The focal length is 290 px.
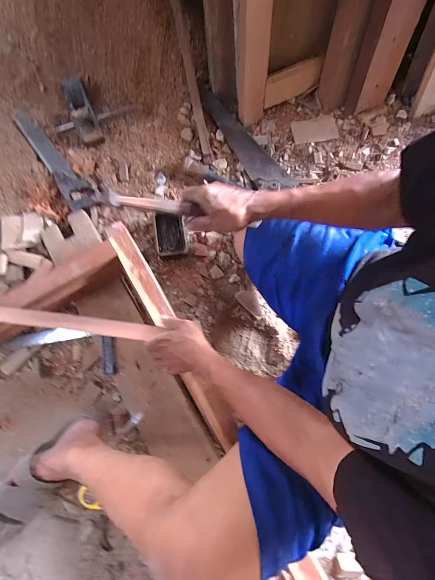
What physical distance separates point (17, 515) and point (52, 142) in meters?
0.935

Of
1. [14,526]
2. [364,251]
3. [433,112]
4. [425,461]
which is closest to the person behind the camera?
[425,461]

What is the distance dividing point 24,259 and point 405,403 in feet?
2.784

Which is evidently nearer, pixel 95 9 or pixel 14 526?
pixel 14 526

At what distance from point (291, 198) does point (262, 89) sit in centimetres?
59.5

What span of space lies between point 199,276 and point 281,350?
0.975 ft

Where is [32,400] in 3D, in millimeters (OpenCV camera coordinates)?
(-463, 278, 714)

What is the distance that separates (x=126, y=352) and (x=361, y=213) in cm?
57.7

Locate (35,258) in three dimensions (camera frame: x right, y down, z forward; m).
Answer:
(-0.468, -0.080, 0.732)

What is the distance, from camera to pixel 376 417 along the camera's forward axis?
10.44 inches

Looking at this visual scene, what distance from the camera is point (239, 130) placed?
33.45 inches

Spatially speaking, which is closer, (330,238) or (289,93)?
(330,238)

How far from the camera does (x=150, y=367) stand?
682 millimetres

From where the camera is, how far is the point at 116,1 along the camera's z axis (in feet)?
2.716

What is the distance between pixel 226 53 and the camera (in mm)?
810

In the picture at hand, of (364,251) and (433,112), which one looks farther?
(433,112)

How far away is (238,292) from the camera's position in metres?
0.780

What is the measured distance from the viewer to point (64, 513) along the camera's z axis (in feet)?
2.185

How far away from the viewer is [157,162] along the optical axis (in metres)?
0.836

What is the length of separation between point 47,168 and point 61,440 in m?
0.710

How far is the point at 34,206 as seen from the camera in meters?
0.782

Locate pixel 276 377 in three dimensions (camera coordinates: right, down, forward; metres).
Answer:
(0.155, 0.228, 0.746)

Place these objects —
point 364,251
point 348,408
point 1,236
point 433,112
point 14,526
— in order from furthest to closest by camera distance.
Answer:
point 433,112 → point 1,236 → point 14,526 → point 364,251 → point 348,408
